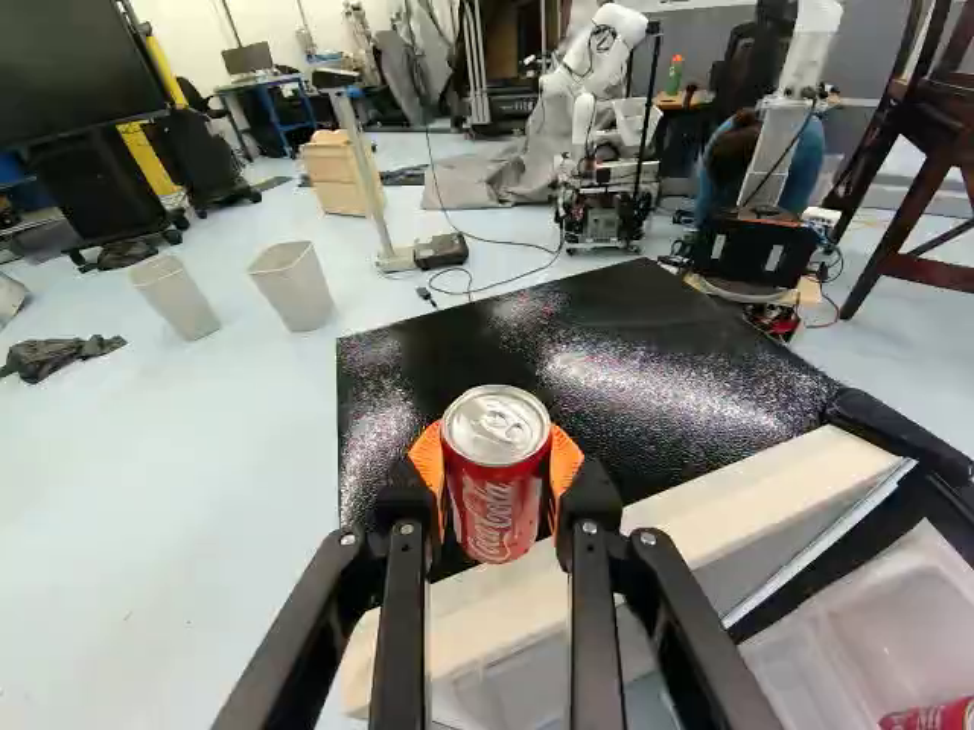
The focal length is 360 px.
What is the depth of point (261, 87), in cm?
488.9
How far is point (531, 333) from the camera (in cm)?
44.2
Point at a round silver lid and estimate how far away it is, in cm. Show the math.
Pixel: (495, 425)
Edges: (443, 425), (550, 425)
Size in the image = 550 − 443 = 107 px
Real size ≈ 5.6 cm
Depth = focal length × real size / size in the image = 360 × 5.6 / 107 = 18.8 cm
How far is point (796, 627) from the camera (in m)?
0.354
